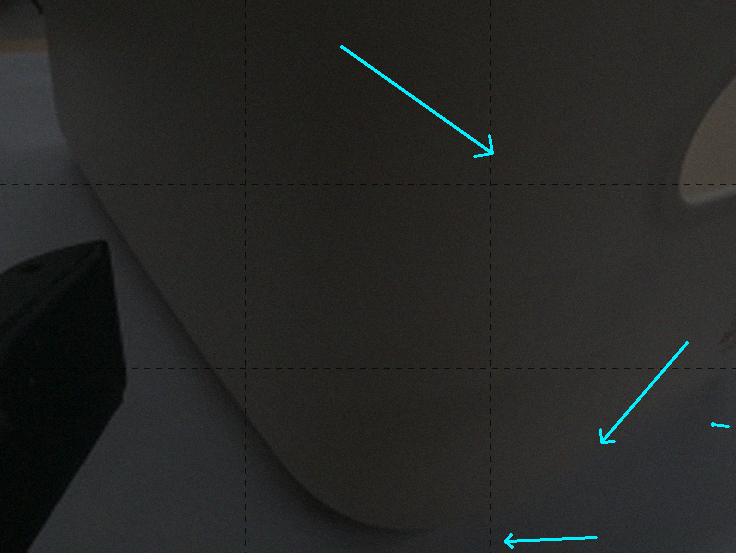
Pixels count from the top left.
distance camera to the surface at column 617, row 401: 178 mm.
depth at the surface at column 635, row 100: 102 mm.
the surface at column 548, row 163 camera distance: 100 mm.
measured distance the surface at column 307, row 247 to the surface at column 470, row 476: 71 mm.
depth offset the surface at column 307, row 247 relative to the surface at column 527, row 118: 24 mm.
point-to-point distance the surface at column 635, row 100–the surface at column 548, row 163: 18 mm.
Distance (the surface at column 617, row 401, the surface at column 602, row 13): 120 mm.
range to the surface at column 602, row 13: 87 mm.
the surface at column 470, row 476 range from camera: 153 mm.
